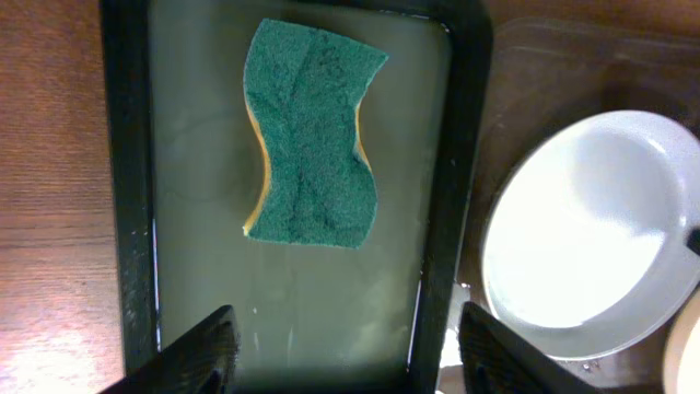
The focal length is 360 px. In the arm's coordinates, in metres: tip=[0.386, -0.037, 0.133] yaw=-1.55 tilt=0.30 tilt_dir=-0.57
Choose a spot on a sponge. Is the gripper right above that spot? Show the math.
Sponge: at (312, 69)
Going straight down, the gripper lands at: (315, 217)
Offset right in the picture ≈ -0.001 m
Offset up in the picture ≈ 0.080 m
Picture right, in the arm's axes = (cos(yaw), sin(yaw)) = (cos(-1.55), sin(-1.55)) = (0.021, -1.000)
Picture up, in the arm's axes = (-sin(yaw), cos(yaw)) = (1.000, 0.021)
Move = offset right × picture right + offset up × picture up = -0.001 × (0.021, -1.000) + 0.080 × (1.000, 0.021) = (0.080, 0.003) m
Target = tip + move = (0.386, -0.037) + (0.080, 0.003) = (0.466, -0.034) m
Distance to move = √(0.080² + 0.003²) = 0.080 m
Lined up (within 0.02 m)? 0.080 ≥ 0.02, so no
